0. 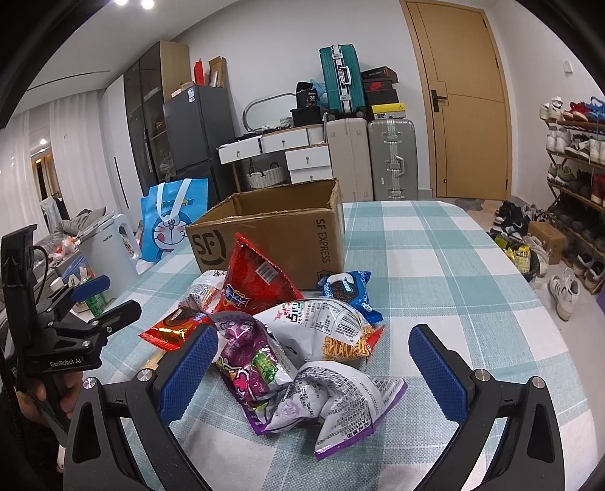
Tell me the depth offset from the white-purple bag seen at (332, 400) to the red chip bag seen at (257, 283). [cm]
Just about 10 cm.
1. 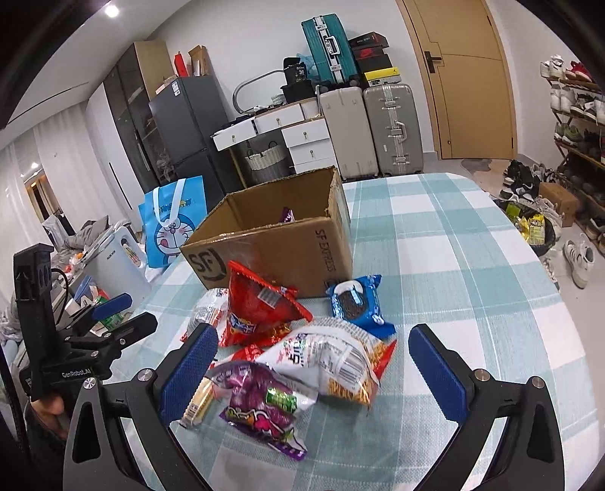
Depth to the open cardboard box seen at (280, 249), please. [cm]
Roughly 24 cm from the viewpoint.
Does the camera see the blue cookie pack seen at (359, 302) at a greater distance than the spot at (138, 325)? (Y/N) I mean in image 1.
Y
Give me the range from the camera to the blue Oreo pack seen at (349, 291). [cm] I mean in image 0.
I'd estimate 24 cm.
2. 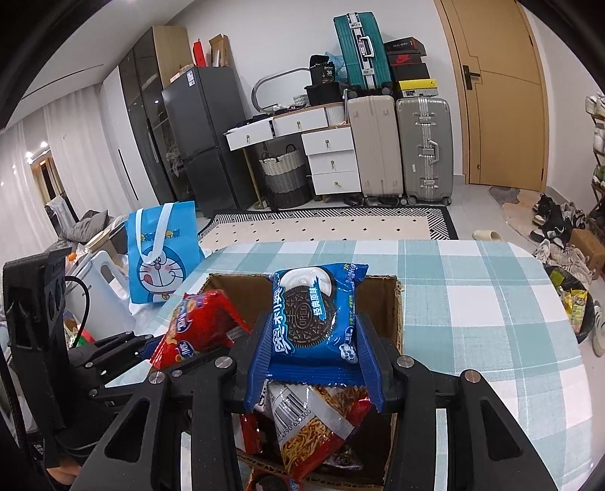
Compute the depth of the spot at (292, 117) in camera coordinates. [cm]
144 cm or so.
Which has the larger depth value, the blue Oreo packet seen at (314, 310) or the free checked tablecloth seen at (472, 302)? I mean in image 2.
The free checked tablecloth, by depth.
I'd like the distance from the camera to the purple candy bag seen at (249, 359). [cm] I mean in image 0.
Estimated at 15 cm.
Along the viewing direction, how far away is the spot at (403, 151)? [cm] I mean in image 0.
153 cm, roughly.
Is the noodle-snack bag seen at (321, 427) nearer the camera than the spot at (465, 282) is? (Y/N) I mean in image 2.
Y
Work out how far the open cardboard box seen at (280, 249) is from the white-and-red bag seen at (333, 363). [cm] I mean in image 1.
About 13 cm, straight-line.
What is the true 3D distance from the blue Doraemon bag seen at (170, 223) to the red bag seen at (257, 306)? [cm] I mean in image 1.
Roughly 55 cm.
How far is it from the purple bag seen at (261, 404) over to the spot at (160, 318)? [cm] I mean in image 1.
Roughly 30 cm in a straight line.
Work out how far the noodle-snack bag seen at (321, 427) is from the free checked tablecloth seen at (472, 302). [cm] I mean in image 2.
It comes to 27 cm.
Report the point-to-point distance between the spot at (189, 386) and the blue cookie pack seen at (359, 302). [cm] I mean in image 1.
About 17 cm apart.
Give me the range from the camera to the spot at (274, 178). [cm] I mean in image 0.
198 cm.
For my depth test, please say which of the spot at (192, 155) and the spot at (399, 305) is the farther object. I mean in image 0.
The farther one is the spot at (192, 155).
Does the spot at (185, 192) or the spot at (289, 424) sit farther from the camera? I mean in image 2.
The spot at (185, 192) is the farther one.
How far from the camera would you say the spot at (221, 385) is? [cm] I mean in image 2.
Roughly 7 cm from the viewpoint.
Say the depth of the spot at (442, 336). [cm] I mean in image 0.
It's about 19 cm away.
